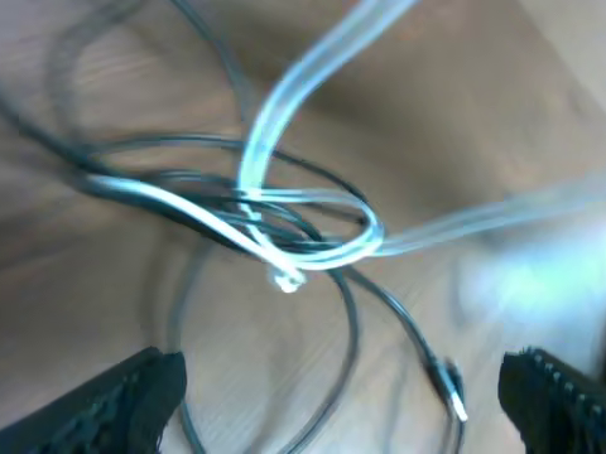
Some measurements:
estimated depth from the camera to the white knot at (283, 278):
266 mm
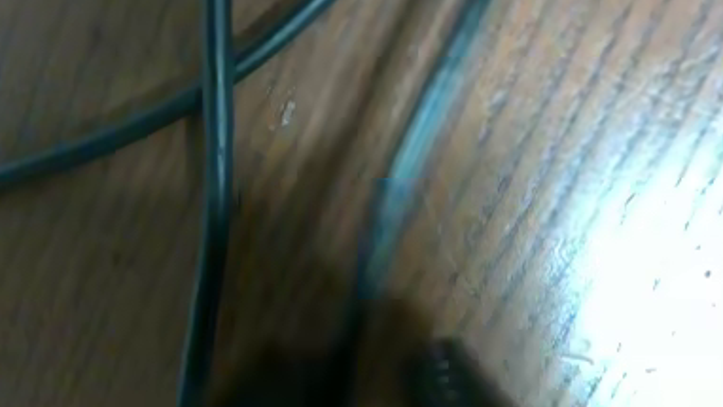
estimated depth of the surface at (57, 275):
110 mm
